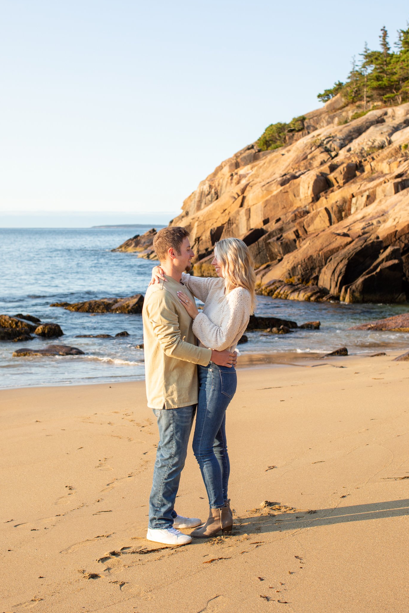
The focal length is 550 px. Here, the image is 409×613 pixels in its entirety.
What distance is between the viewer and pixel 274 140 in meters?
63.6

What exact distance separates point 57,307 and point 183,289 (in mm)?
22766

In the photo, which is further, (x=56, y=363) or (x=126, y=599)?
(x=56, y=363)

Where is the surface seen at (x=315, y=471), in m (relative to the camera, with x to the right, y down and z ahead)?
(0.97, 1.44, 4.83)

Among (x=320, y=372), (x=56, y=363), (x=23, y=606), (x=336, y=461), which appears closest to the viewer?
(x=23, y=606)

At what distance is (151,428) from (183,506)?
2.30m

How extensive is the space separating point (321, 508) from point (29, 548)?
207 centimetres

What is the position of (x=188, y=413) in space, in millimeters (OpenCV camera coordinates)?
(-107, 728, 3724)

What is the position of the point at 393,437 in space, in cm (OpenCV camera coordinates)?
(189, 131, 552)

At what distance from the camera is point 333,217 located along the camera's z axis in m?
32.6

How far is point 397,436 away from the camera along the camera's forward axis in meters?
5.54

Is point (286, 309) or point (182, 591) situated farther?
point (286, 309)

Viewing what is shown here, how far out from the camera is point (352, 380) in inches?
352

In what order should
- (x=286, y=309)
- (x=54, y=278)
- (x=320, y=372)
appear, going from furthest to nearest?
(x=54, y=278)
(x=286, y=309)
(x=320, y=372)

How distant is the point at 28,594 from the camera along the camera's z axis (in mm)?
3086

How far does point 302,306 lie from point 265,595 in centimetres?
2160

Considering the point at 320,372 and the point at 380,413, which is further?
the point at 320,372

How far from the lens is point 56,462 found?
5.47 metres

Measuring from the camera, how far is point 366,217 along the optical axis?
1138 inches

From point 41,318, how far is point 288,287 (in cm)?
1215

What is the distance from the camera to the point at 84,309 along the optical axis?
79.4ft

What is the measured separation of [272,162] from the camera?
48.1 metres

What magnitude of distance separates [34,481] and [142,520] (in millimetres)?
1380
